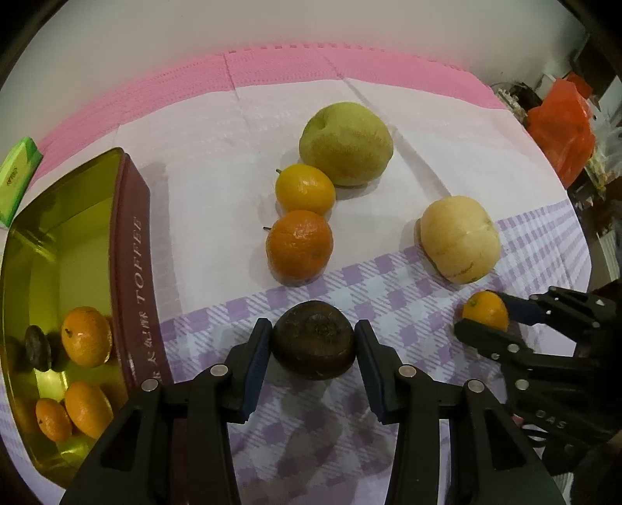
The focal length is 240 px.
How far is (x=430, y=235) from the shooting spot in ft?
0.495

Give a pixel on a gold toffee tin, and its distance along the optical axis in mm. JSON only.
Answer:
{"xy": [132, 249], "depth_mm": 115}

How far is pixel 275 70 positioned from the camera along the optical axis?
24.3cm

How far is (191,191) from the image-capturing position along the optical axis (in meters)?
0.164

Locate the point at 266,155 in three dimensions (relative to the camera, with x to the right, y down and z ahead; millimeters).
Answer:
(-39, -91, 185)

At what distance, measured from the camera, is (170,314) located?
0.131 metres

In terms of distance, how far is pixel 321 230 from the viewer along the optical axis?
12.9 centimetres

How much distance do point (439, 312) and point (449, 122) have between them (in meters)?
0.274

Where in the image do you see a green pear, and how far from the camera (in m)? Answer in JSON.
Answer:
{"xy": [346, 144], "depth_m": 0.134}

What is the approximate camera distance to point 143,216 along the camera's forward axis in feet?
0.457

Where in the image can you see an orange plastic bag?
(564, 124)

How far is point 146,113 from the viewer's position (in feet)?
0.637

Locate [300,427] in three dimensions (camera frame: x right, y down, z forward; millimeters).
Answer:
(-7, 98, 119)

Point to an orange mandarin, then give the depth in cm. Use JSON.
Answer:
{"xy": [299, 246], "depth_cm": 12.4}

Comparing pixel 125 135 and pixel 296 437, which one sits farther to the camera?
pixel 125 135

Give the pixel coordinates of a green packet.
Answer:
(18, 175)

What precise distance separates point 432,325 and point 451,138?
0.794 ft

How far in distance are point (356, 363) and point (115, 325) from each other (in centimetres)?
13.4

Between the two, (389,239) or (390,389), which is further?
(389,239)

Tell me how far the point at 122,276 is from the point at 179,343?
0.055m

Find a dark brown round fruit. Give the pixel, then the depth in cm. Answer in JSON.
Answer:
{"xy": [313, 339], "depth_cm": 9.4}

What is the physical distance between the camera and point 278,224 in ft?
0.426

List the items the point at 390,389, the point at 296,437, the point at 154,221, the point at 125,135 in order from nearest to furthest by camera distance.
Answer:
1. the point at 390,389
2. the point at 296,437
3. the point at 154,221
4. the point at 125,135
